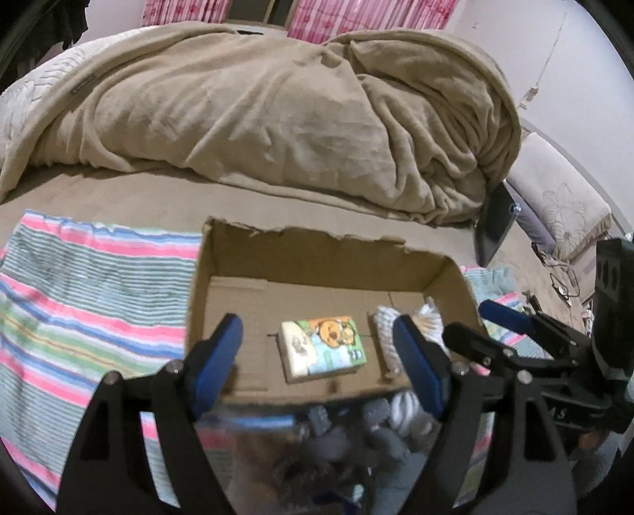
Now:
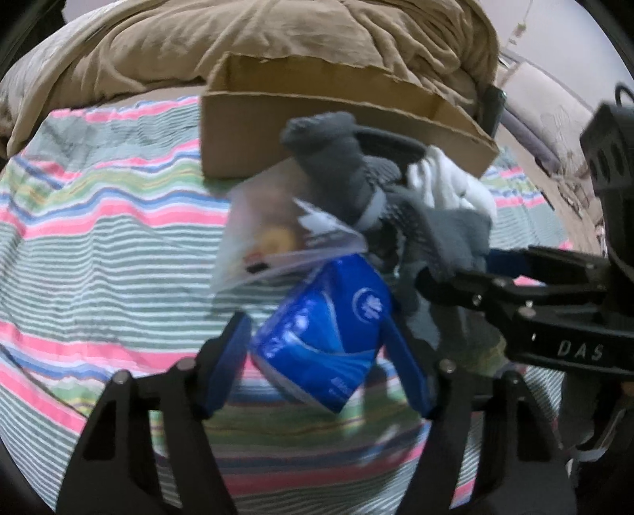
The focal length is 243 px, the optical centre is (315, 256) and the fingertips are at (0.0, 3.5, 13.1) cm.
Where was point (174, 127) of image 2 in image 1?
[155, 284]
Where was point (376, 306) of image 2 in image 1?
out of view
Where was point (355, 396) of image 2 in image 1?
out of view
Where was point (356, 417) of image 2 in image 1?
out of view
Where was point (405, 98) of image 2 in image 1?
[412, 270]
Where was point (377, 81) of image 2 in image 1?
[387, 253]
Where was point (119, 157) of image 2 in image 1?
[101, 310]
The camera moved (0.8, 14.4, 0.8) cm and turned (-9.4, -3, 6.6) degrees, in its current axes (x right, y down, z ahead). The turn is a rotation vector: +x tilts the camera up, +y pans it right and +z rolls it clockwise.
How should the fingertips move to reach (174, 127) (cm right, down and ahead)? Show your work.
Same point in image 1: (155, 284)
Lens distortion: too large to triangulate
Depth by eye ≈ 19.5 cm
Right of the camera ≈ -14.6 cm
Down from the camera ≈ -13.4 cm
Offset = (right, down, depth) − fingertips = (-14.6, -13.4, 19.5) − (0.0, 3.5, 13.1) = (-14.6, -16.9, 6.4) cm
Is that point where the fingertips would close? no
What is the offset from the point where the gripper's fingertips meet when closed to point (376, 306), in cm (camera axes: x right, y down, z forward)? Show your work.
Same point in image 1: out of view, so can't triangulate
Depth by eye ≈ 11.3 cm
Right of the camera ≈ 3.0 cm
Down from the camera ≈ 2.4 cm
Offset = (right, down, depth) − fingertips = (3.0, 2.4, 11.3) − (0.0, 3.5, 13.1) = (3.0, -1.1, -1.8) cm
Is that point where the fingertips would close? maybe
